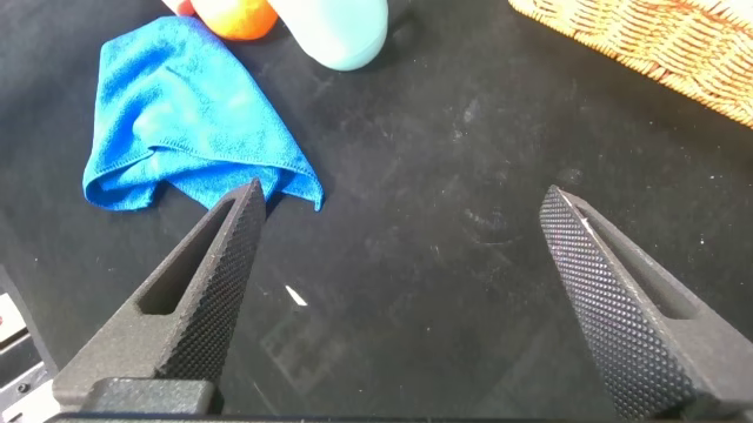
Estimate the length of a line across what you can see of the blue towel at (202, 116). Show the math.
Real span ≈ 15.4 cm
Endpoints: (202, 25), (202, 203)
Span in the image = 203 - 25 = 178 px
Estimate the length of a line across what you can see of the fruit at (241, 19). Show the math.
Real span ≈ 5.9 cm
Endpoints: (202, 19), (275, 19)
Span in the image = 275 - 202 = 73 px
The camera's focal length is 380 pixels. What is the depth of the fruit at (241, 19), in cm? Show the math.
Depth = focal length · real span / span in the image = 380 · 5.9 / 73 = 30.7 cm
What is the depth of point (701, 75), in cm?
22.2
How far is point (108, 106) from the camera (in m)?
0.325
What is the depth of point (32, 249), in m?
0.352
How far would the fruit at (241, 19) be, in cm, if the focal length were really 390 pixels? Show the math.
Depth = focal length · real span / span in the image = 390 · 5.9 / 73 = 31.5 cm
